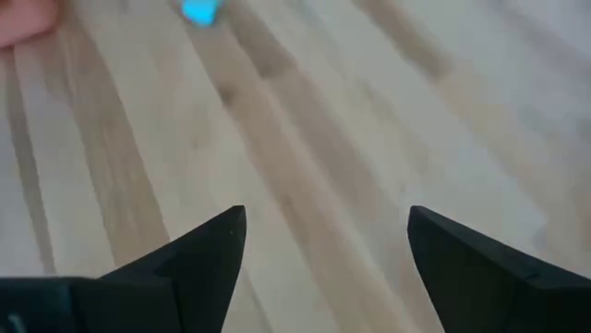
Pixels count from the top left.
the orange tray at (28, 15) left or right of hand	Left.
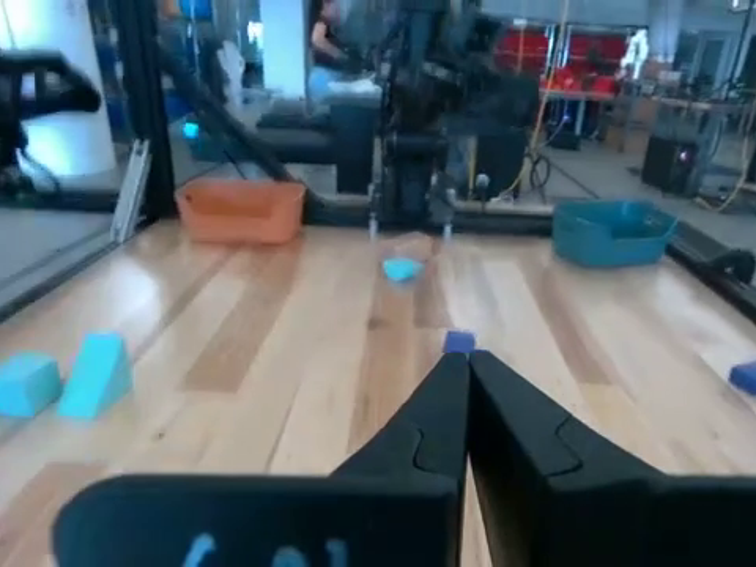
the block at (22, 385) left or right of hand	Left.
